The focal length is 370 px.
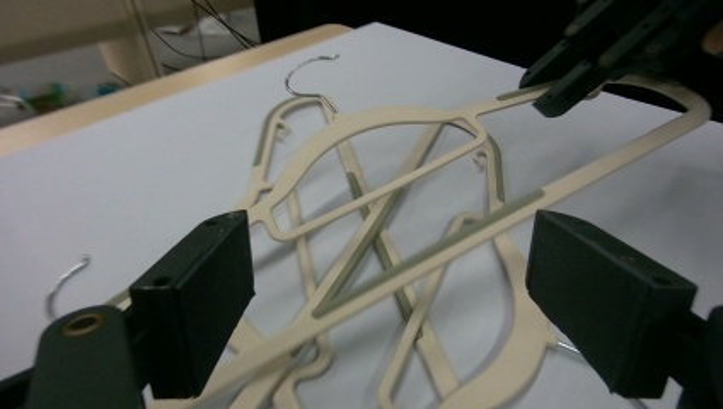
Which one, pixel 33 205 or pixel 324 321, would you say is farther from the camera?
pixel 33 205

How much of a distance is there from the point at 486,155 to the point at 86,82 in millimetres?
2068

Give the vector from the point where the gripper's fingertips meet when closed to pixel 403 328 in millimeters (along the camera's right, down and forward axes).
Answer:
(14, 63, 99)

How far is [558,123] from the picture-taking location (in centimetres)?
38.6

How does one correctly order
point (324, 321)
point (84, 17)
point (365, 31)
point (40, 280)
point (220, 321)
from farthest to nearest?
point (84, 17), point (365, 31), point (40, 280), point (324, 321), point (220, 321)

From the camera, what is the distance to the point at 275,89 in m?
0.420

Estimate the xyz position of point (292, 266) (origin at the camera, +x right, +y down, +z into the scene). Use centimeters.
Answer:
(-4.5, 4.0, 24.0)

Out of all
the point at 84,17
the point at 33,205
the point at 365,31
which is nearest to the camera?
the point at 33,205

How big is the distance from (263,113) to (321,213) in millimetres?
160

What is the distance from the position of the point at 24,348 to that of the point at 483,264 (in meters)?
0.267

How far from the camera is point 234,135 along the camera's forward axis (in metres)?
0.348

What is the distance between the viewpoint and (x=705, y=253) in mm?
264

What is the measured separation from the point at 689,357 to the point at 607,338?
1.3 centimetres

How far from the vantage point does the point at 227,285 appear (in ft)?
0.276

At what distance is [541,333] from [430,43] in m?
0.452

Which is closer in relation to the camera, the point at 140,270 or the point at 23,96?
the point at 140,270

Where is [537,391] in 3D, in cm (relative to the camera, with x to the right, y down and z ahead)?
(9.1, 9.7, 19.0)

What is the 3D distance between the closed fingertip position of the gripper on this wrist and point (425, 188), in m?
0.195

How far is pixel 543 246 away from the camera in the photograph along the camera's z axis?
94 millimetres

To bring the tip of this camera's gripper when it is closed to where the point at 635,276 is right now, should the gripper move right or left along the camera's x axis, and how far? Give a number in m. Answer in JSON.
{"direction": "right", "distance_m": 0.040}

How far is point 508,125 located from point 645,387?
0.346m

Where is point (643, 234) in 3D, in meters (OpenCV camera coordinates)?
(0.212, 0.022, 0.276)

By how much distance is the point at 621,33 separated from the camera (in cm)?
23.6

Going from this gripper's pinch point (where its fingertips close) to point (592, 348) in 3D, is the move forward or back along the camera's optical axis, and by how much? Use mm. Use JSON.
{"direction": "back", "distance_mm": 36}

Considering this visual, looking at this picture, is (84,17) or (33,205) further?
(84,17)

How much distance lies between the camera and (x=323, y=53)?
497mm

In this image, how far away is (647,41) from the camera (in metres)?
0.210
